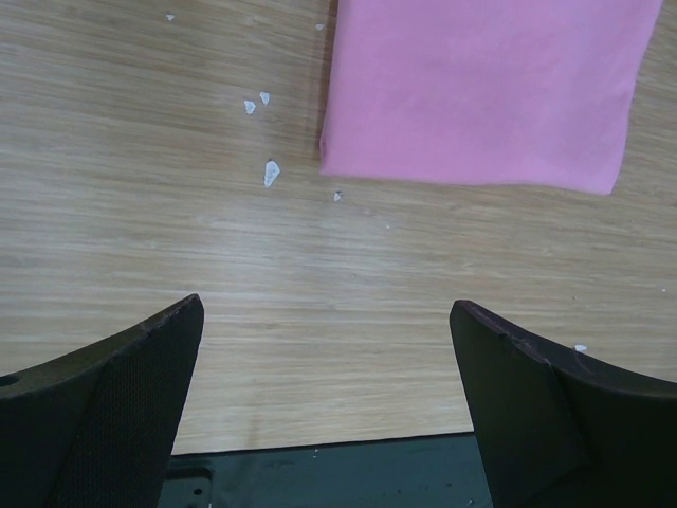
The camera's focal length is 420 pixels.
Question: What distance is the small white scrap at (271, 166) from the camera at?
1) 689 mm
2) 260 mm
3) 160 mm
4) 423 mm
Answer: 2

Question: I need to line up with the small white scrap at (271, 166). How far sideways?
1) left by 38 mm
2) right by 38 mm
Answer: 1

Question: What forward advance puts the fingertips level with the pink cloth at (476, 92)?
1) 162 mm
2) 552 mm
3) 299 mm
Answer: 1

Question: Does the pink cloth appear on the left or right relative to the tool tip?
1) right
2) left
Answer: 1

